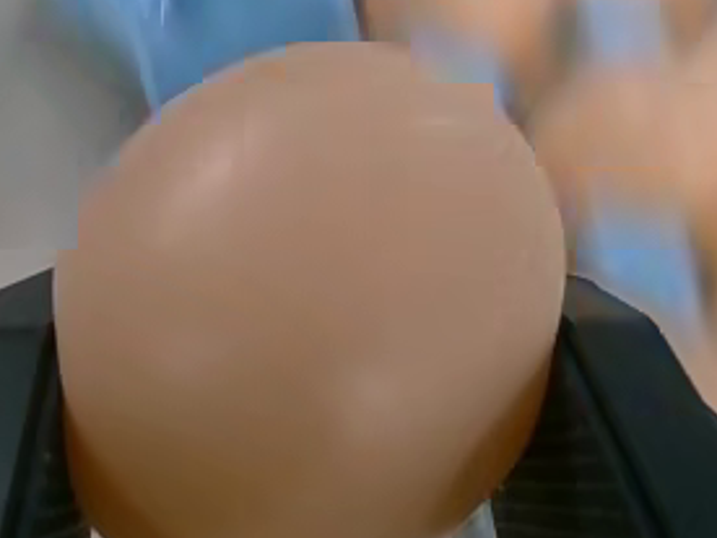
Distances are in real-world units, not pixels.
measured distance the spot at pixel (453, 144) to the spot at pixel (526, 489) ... 1.1 inches
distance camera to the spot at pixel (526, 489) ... 3.3 inches
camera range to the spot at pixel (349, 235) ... 2.8 inches
